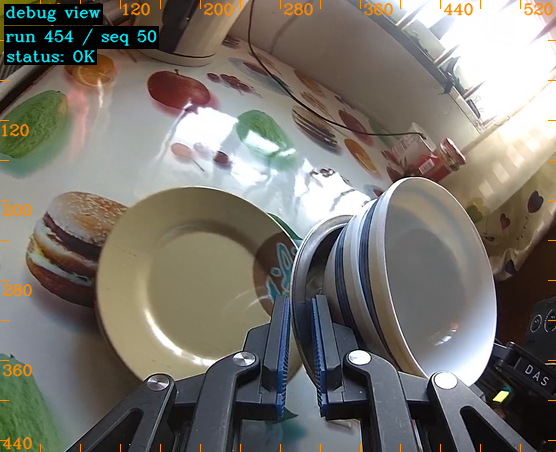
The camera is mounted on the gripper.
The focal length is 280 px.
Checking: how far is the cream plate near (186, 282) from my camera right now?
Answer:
16.7 centimeters
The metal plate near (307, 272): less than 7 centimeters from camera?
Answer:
no
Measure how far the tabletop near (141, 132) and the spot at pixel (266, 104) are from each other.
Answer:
20.7 centimeters
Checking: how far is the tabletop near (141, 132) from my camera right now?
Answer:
23.2 centimeters
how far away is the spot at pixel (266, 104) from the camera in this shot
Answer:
38.2 centimeters
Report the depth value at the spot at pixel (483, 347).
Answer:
11.0 centimeters
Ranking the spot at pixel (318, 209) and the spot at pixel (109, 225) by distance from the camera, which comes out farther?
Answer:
the spot at pixel (318, 209)
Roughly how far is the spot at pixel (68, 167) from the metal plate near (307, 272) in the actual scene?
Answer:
20.0 centimeters
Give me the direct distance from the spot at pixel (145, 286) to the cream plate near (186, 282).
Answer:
2.7 centimeters
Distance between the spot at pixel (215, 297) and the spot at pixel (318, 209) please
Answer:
18.1 centimeters
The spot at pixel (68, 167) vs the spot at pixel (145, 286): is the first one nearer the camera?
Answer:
no
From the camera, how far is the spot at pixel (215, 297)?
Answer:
17.2 centimeters
